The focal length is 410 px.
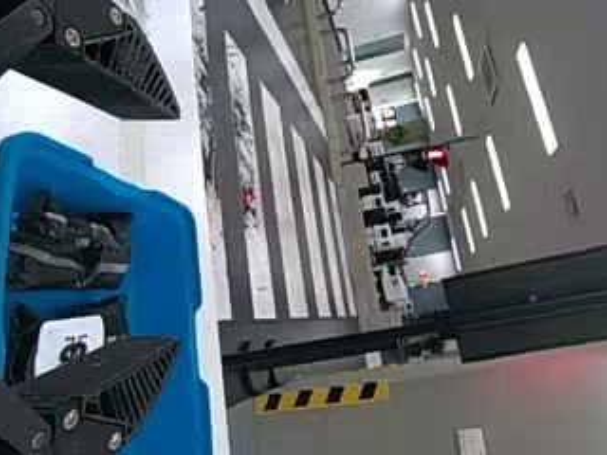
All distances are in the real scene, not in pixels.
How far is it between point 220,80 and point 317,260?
2359 mm

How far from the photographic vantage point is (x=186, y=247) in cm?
49.0

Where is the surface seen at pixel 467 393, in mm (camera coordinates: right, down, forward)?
(863, 874, 2113)

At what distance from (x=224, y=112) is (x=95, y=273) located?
2671mm

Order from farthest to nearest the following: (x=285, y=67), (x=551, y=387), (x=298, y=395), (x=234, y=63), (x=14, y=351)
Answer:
(x=285, y=67) > (x=234, y=63) > (x=298, y=395) > (x=551, y=387) > (x=14, y=351)

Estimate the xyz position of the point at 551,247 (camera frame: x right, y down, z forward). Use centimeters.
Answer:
(296.0, 23.9, 474.0)

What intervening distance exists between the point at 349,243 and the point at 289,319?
4.055 meters

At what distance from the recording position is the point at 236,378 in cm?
229.3

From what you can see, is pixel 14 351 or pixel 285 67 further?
pixel 285 67

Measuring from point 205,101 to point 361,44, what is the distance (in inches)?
262.86

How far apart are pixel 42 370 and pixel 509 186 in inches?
255.54

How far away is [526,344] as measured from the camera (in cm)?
152.9

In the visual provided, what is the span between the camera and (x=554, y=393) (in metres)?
1.997

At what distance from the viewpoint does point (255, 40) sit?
13.265 feet

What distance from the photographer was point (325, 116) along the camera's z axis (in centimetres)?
713.1

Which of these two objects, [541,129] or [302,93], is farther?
[302,93]

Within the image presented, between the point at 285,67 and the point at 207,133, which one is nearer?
the point at 207,133

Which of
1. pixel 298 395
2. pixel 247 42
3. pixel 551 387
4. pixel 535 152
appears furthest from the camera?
pixel 535 152

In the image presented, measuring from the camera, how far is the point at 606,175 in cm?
320.2

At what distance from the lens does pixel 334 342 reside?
1.637 m

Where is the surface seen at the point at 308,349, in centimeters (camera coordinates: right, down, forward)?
(2.1, 49.1, 165.4)

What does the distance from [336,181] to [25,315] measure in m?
6.803

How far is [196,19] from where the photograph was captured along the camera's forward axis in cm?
275.2
